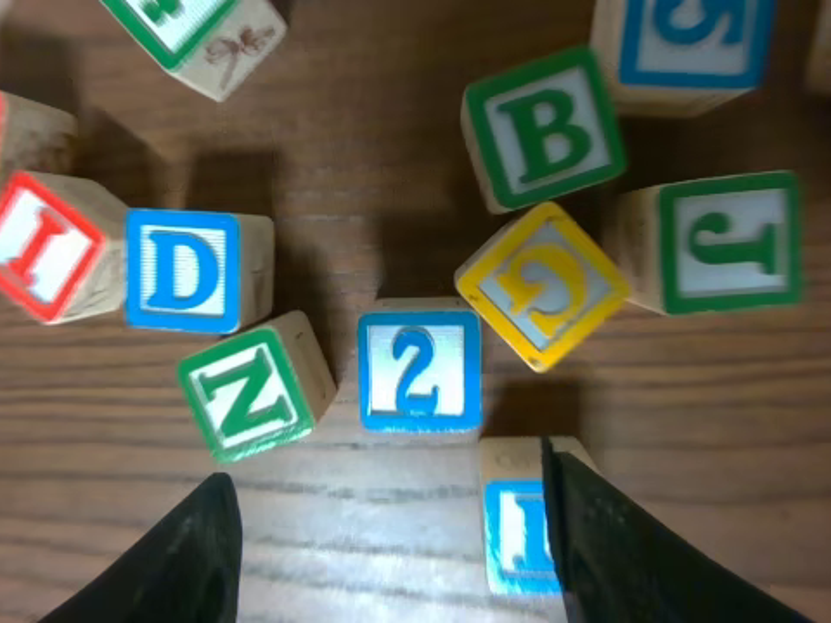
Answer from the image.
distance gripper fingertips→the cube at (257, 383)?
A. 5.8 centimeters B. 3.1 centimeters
A. 5.8 centimeters

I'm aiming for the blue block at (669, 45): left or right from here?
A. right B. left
A. right

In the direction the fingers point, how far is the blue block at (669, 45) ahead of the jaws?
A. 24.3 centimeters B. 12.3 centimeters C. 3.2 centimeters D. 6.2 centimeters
D. 6.2 centimeters

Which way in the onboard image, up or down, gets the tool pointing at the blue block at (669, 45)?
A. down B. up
B. up

